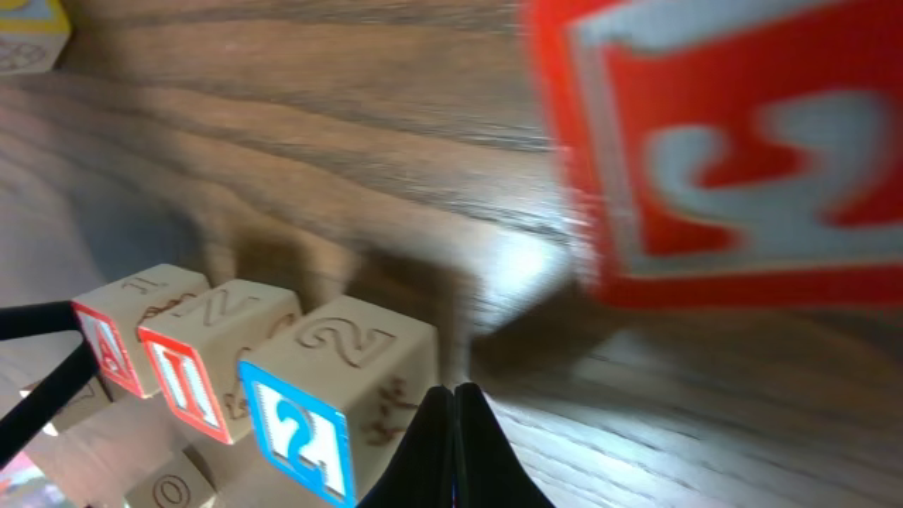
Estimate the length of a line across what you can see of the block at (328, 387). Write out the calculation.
True span ≈ 4.1 cm
Edge pixels: (280, 468), (378, 307)
Span in the image = √((378 - 280)² + (468 - 307)²) = 188 px
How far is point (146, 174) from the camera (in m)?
0.148
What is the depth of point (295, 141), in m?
0.104
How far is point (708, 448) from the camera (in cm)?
7.7
